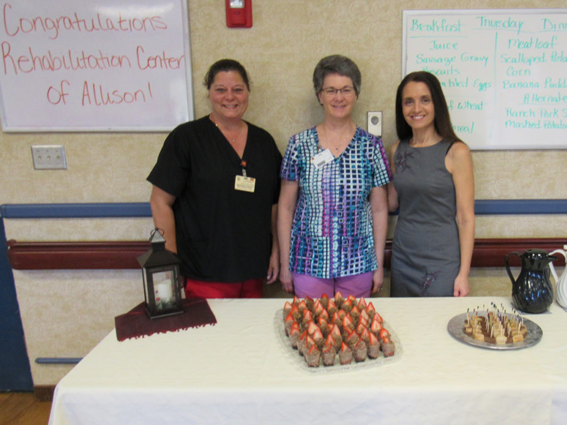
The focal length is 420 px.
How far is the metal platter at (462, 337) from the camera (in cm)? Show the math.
Opposite edges: (446, 326), (542, 336)
Real span ≈ 28.7 cm
Span in pixels = √((542 - 446)² + (336 - 326)²) = 97 px
Distance = focal length · real span / span in pixels = 420 · 28.7 / 97 = 124.3 cm
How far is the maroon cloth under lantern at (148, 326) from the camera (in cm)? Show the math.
Opposite edges: (115, 325), (210, 307)
Real span ≈ 32.1 cm
Span in pixels = √((210 - 115)² + (325 - 307)²) = 97 px
Distance = focal length · real span / span in pixels = 420 · 32.1 / 97 = 139.0 cm
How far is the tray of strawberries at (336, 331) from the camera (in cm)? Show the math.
Opposite edges: (278, 336), (388, 326)
Real span ≈ 31.6 cm
Span in pixels = √((388 - 278)² + (336 - 326)²) = 110 px
Distance = focal length · real span / span in pixels = 420 · 31.6 / 110 = 120.7 cm
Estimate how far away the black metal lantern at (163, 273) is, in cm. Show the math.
Opposite edges: (154, 229), (166, 315)
Real span ≈ 29.3 cm
Span in pixels = √((166 - 154)² + (315 - 229)²) = 87 px
Distance = focal length · real span / span in pixels = 420 · 29.3 / 87 = 141.4 cm
